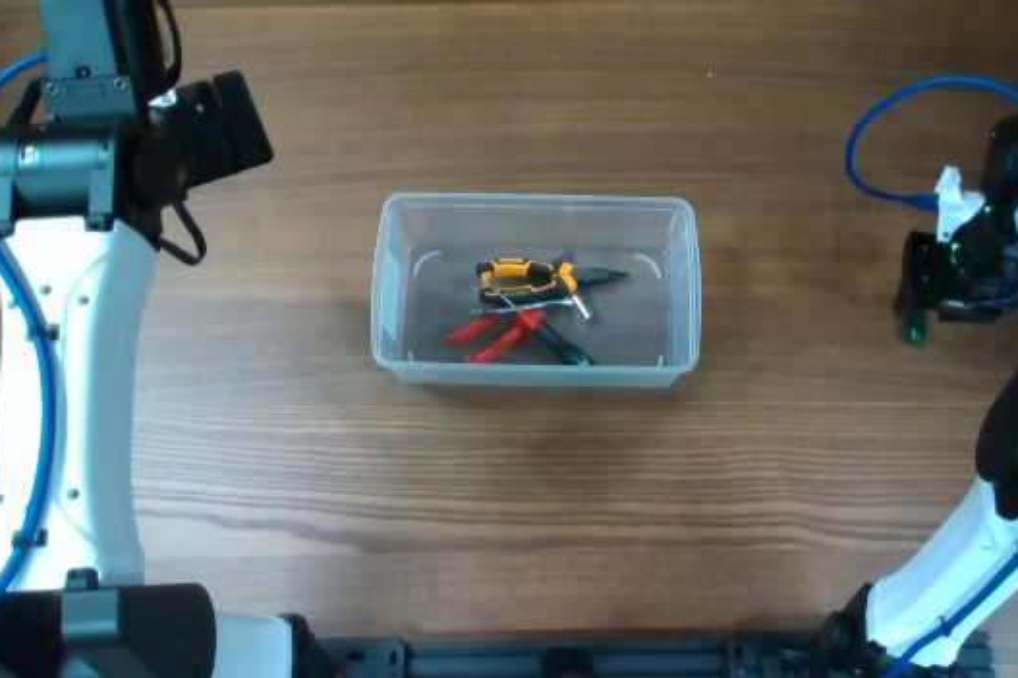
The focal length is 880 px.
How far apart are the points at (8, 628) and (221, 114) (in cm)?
35.5
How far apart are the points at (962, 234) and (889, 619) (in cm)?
34.0
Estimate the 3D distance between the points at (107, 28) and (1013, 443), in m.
0.560
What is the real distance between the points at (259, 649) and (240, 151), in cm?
36.1
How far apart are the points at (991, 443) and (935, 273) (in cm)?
31.5
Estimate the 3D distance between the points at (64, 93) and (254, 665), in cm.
39.2
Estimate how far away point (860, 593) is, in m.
0.723
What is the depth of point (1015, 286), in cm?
81.3
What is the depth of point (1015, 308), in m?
0.805
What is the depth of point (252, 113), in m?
0.639
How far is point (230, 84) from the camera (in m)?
0.636
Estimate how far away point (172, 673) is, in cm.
42.9
